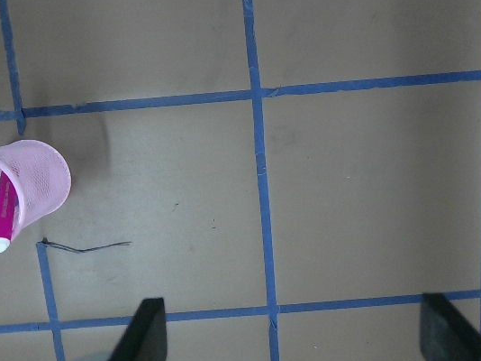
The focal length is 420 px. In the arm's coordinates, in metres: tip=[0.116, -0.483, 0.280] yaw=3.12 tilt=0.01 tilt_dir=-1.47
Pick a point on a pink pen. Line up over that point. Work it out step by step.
Pink pen: at (2, 222)
Spot straight below the gripper: (272, 182)
Gap right in the image ≈ -0.229 m
Gap up in the image ≈ -0.013 m
Image right, in the arm's axes = (cos(yaw), sin(yaw)) = (cos(3.12), sin(3.12)) = (-1.000, 0.022)
Image up, in the arm's axes = (-sin(yaw), cos(yaw)) = (-0.022, -1.000)
Move = gap right * image right + gap up * image up = -0.229 * (-1.000, 0.022) + (-0.013) * (-0.022, -1.000) = (0.229, 0.008) m
Target = tip + move = (0.116, -0.483) + (0.229, 0.008) = (0.345, -0.475) m
Distance to move = sqrt(0.229^2 + 0.008^2) = 0.229 m
Lined up before moving (within 0.02 m)? 0.229 >= 0.02, so no
